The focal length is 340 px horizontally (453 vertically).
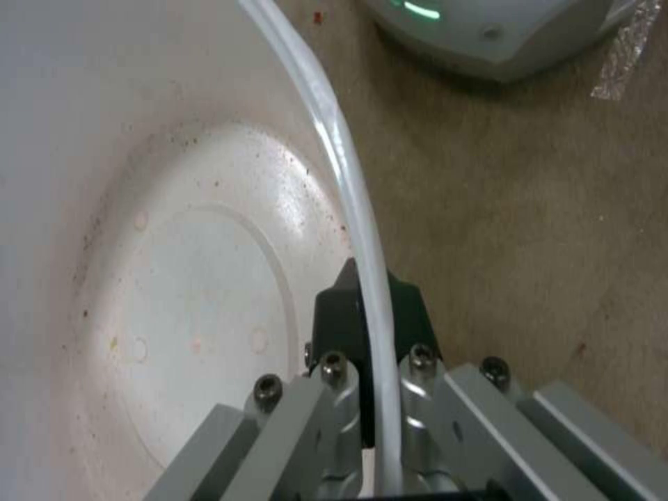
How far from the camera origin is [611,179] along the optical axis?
587 mm

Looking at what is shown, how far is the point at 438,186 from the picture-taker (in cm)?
69.9

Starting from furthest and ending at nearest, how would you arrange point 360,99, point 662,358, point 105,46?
point 360,99
point 662,358
point 105,46

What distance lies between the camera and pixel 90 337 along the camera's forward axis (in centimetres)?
21.2

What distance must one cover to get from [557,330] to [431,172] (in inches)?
12.73

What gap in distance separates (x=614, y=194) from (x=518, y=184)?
151 millimetres

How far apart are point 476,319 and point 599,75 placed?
39.1cm

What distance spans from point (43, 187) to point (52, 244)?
27 millimetres

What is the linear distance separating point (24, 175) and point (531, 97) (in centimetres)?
72.6

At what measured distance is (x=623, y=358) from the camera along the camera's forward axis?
0.583 m

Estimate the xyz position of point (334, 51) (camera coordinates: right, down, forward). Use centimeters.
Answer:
(0.2, -34.6, 78.5)

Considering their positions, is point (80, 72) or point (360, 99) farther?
point (360, 99)

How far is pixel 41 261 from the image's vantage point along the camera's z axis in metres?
0.201

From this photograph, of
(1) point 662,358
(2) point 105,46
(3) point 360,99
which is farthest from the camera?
(3) point 360,99

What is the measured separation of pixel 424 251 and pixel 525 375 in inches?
10.16

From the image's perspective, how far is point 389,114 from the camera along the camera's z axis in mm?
737

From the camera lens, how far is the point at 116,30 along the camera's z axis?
0.167 metres

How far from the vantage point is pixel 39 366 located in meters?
0.201

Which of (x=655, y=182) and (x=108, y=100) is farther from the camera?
(x=655, y=182)

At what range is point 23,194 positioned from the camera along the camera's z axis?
0.188 meters

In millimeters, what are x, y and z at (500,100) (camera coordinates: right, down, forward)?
(323, -218, 652)

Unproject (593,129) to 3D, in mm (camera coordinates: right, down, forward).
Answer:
(462, -161, 596)

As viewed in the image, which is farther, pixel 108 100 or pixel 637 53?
pixel 637 53
